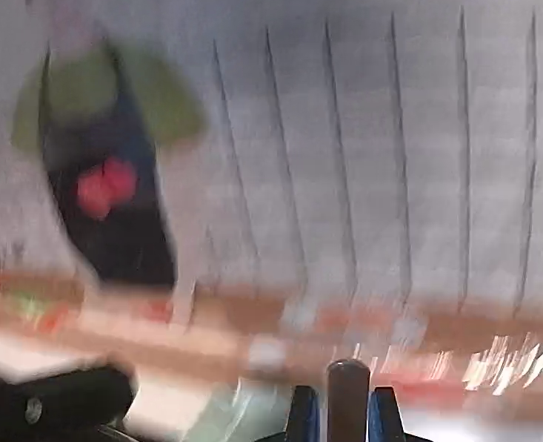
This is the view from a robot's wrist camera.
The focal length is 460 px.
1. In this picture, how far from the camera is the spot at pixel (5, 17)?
38.6 centimetres
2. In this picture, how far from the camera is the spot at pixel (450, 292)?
30.1 centimetres
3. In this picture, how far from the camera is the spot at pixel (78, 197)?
43.3 centimetres
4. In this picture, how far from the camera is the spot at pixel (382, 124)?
27.7 centimetres
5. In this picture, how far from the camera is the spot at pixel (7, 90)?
42.4 centimetres
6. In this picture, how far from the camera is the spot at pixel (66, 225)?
46.2 centimetres
